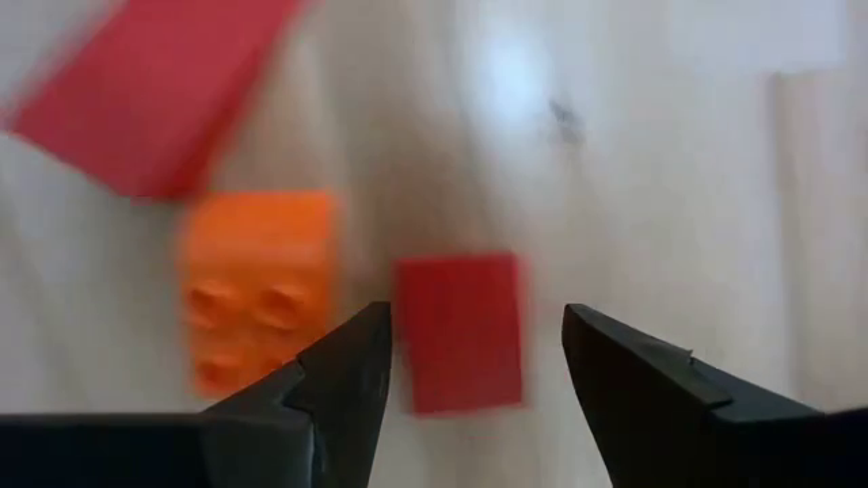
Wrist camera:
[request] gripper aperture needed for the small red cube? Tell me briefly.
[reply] It's about 3.0 cm across.
